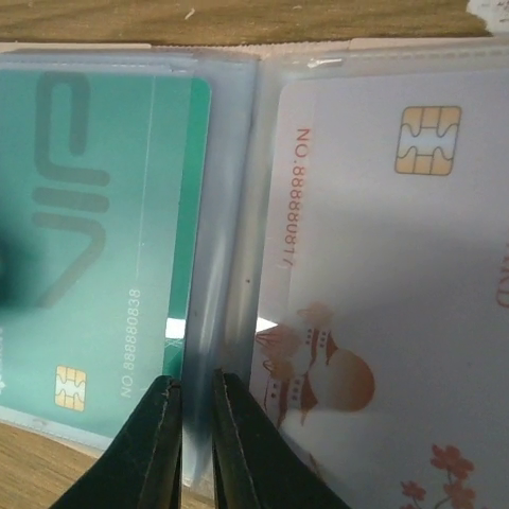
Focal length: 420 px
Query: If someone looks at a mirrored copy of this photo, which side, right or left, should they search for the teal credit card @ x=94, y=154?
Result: right
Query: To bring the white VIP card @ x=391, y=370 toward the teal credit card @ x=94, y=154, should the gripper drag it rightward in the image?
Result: no
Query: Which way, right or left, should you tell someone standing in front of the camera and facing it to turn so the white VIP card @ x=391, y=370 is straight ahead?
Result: left
